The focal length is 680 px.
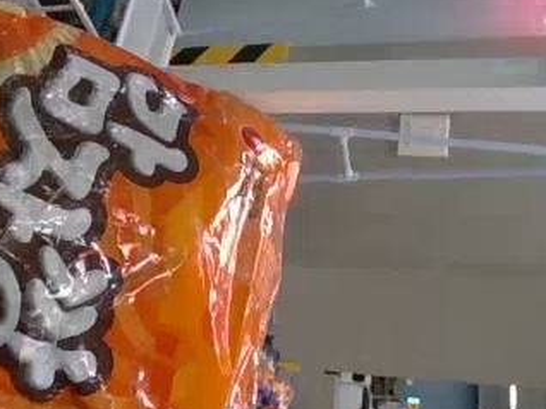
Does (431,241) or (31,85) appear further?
(431,241)

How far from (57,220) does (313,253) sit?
1.45m

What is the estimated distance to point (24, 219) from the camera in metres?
0.20

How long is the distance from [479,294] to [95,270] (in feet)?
5.19

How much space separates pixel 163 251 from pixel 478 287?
1527 millimetres

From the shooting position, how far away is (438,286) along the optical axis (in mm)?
1649

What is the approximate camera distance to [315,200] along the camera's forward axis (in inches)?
66.16

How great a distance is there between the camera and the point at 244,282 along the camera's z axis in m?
0.24

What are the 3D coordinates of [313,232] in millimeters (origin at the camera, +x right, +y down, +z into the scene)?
(94, 70, 1650)

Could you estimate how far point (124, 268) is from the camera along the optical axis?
20.8 centimetres

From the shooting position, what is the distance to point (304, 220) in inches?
65.62

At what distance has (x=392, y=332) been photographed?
1.90 m

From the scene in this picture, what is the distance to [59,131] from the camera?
0.21 metres

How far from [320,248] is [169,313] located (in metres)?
1.43

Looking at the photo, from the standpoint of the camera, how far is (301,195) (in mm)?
1693

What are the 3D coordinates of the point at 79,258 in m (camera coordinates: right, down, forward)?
(-0.059, 0.016, 0.201)

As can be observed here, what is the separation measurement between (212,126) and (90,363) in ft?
0.32

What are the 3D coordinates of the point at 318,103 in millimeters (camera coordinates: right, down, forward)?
(18, -40, 281)

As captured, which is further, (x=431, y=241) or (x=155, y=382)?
(x=431, y=241)

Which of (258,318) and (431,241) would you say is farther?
(431,241)

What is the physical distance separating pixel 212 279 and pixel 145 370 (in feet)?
0.13
